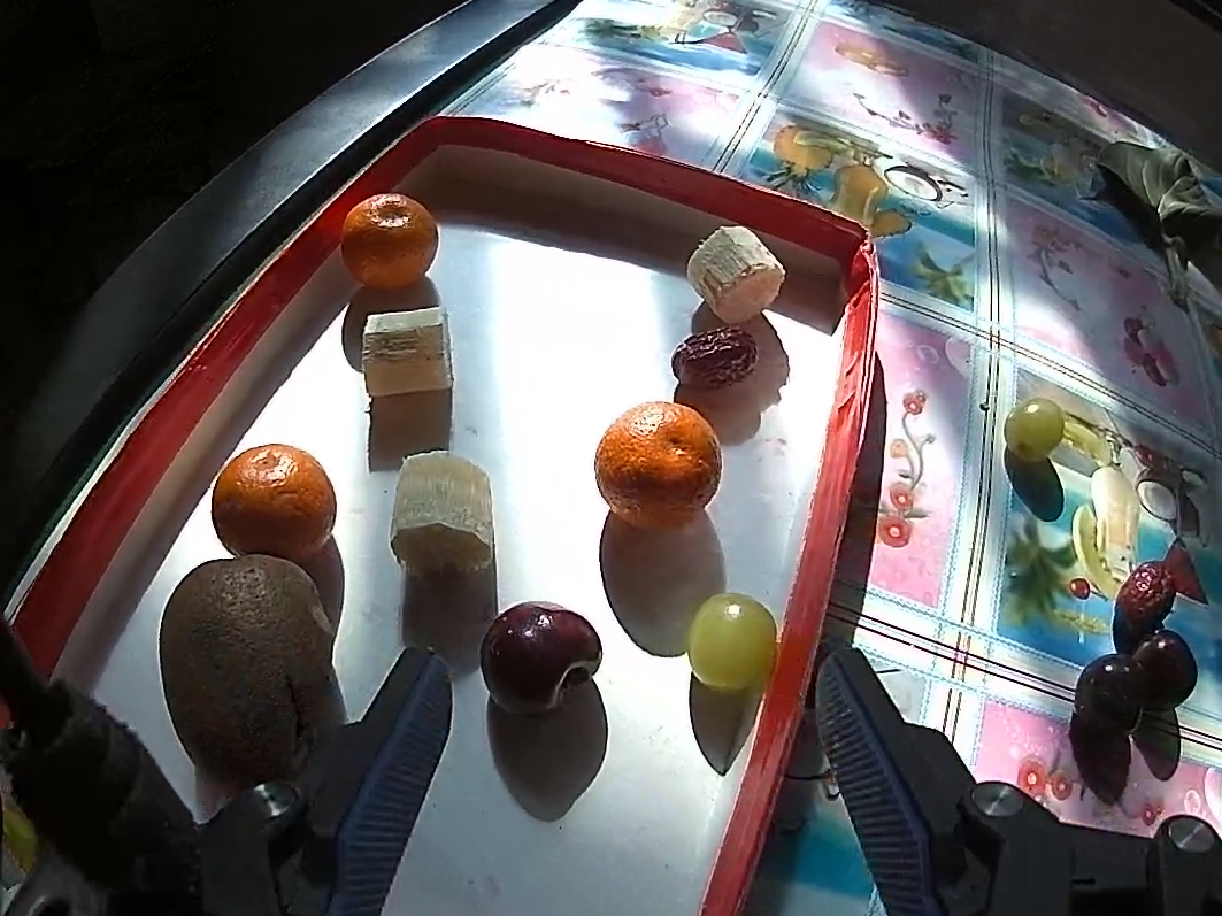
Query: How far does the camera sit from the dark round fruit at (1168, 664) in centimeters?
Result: Depth: 18.0 cm.
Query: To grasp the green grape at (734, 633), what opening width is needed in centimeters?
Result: Roughly 2.3 cm.
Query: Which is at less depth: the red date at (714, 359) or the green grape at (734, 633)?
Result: The green grape is in front.
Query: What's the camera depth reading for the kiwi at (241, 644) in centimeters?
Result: Approximately 13.9 cm.
